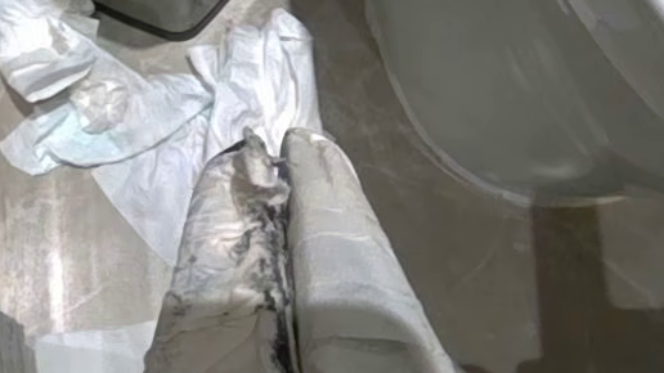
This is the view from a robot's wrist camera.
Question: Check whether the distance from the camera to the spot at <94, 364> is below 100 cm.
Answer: Yes.

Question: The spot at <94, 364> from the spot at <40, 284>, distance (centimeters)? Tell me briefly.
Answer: Roughly 6.8 cm in a straight line.

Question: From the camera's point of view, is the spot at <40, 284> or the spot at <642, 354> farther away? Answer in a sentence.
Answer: The spot at <642, 354> lies farther out.

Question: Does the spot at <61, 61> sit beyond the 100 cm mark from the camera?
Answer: No.

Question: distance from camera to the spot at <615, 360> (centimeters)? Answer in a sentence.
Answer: It's 69.1 cm away.

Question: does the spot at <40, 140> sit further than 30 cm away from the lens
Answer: Yes.

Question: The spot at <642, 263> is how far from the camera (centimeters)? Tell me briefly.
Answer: 71.7 cm.

